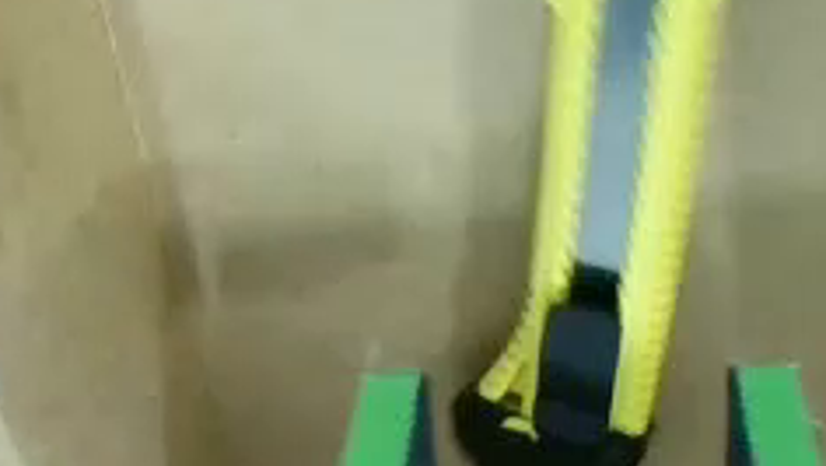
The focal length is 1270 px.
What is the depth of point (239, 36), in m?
0.22
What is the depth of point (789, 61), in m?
0.21
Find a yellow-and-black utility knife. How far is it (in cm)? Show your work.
Pixel: (624, 138)
Edges: (544, 121), (702, 150)
Apparent size = √((702 − 544)² + (150 − 121)²) = 161 px
Physical size ≈ 2.6 cm
Distance from the camera = focal length × physical size / apparent size = 1270 × 2.6 / 161 = 20.5 cm
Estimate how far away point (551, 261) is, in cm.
21.2
